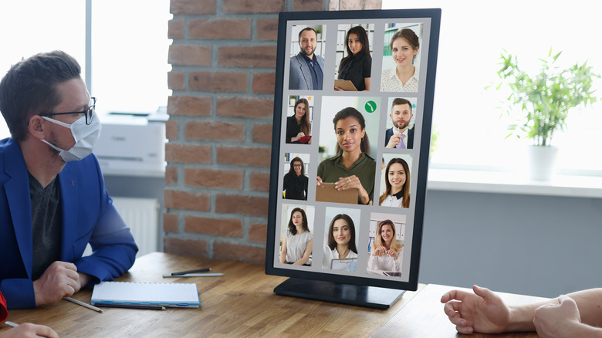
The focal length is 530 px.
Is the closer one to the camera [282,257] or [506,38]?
[282,257]

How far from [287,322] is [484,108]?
1.92m

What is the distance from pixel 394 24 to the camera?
1268mm

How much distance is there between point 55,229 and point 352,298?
84 cm

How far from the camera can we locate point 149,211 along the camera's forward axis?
2895mm

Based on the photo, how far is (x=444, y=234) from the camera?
2537 mm

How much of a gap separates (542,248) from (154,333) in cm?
197

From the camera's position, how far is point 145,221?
9.51ft

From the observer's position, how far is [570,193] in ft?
7.41

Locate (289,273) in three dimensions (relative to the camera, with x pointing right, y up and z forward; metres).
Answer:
(-0.03, -0.27, 1.35)

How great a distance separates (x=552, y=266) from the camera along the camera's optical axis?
95.5 inches

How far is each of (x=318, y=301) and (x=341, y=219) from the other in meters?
0.21

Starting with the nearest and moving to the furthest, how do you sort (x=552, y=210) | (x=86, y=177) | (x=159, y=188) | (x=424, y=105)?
1. (x=424, y=105)
2. (x=86, y=177)
3. (x=552, y=210)
4. (x=159, y=188)

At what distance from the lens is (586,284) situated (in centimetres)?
241

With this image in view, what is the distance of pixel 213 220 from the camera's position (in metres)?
1.74

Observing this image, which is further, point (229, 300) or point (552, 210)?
point (552, 210)

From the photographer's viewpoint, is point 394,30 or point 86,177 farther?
point 86,177

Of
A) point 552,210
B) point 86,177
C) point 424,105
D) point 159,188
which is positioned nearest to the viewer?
point 424,105

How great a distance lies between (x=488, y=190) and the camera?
2348mm

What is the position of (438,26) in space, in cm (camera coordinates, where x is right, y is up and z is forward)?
(32, 33, 123)

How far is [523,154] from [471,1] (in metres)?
0.81

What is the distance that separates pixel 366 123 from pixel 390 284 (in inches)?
15.4

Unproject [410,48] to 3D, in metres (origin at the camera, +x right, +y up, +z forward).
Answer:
(0.26, 0.29, 1.26)
